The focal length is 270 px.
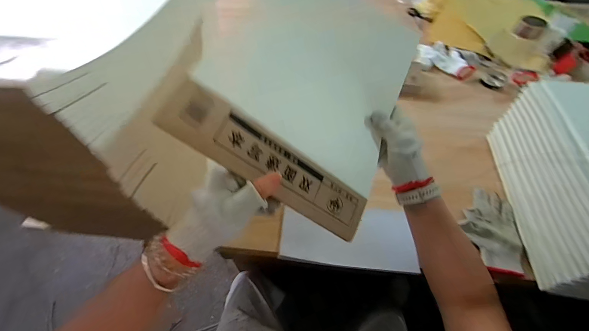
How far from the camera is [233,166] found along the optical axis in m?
0.27

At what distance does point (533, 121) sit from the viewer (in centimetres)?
55.0

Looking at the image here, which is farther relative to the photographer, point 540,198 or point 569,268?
point 540,198

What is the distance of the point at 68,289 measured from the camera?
124.8 centimetres

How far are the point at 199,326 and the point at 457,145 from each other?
1189 mm

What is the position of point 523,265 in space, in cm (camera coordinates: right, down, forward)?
(42.4, 18.4, 49.9)

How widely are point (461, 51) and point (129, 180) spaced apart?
3.358 ft

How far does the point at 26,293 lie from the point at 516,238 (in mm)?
1790

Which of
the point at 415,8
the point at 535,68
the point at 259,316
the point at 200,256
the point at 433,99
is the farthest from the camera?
the point at 415,8

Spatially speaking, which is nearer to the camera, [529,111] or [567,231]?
[567,231]

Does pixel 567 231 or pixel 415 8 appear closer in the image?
pixel 567 231

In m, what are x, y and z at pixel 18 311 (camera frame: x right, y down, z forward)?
(-1.182, 0.628, 1.154)

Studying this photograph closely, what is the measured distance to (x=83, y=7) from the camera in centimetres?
41.4

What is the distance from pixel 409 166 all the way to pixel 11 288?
1686 millimetres

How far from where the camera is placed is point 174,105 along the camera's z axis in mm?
245

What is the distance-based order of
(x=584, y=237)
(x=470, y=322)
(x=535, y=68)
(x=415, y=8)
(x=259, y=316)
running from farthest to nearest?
(x=415, y=8), (x=535, y=68), (x=259, y=316), (x=584, y=237), (x=470, y=322)

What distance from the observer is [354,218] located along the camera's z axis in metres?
0.35

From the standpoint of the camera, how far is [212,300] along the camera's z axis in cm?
119.4

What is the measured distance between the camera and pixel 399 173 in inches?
16.23

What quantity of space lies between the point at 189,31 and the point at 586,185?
2.170 feet

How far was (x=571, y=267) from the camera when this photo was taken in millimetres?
427

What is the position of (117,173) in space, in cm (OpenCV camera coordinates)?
(-20.3, 0.9, 30.8)

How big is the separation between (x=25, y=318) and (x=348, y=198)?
62.52 inches
